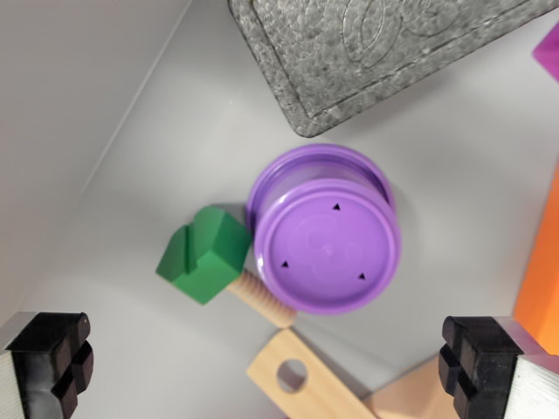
width check, the purple cup at 323,223 vs 8 cm: is it wider
Format: JSON -> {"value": false}
Please compare the purple cup at 323,223 and the orange block at 536,312 and say which is nearer to the camera. Format: JSON -> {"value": "purple cup"}
